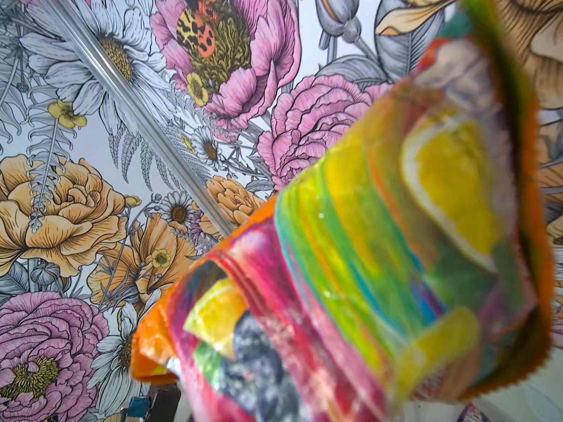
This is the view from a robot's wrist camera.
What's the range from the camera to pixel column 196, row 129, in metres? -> 0.580 metres
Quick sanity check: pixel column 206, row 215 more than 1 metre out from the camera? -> no
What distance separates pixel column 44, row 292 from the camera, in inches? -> 19.3 inches
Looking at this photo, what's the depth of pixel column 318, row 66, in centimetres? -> 34.6 centimetres
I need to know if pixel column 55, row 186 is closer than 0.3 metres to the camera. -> no
